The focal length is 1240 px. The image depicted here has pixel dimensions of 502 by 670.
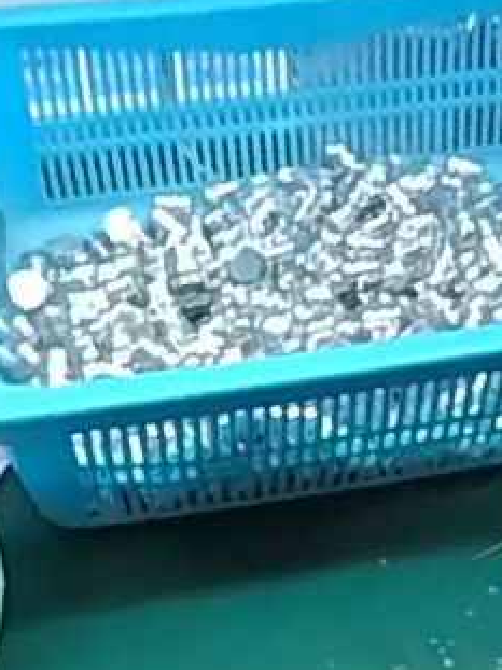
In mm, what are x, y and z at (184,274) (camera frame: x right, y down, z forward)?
(-27, -24, 512)

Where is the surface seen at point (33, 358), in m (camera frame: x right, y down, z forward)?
(-0.081, 0.010, 0.472)

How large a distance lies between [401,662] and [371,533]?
0.207 ft

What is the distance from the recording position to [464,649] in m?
0.398

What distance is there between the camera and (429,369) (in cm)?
38.4

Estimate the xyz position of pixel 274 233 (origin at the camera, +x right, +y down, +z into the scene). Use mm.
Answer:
(10, -42, 528)

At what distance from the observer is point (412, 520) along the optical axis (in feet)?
1.472

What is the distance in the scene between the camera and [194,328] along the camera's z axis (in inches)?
19.37

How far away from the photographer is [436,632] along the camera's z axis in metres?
0.403

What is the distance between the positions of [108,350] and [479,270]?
5.98 inches

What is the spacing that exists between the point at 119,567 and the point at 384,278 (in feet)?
0.533

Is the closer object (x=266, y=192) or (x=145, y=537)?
(x=145, y=537)

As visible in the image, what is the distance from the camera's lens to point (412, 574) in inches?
16.67

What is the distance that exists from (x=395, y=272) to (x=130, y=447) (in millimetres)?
155

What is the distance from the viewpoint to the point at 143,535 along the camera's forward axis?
450mm

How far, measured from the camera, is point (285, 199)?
1.799 feet

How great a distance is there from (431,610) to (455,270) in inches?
6.02

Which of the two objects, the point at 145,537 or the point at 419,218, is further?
the point at 419,218

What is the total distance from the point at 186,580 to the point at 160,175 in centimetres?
20.8

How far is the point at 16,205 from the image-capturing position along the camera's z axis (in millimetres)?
554
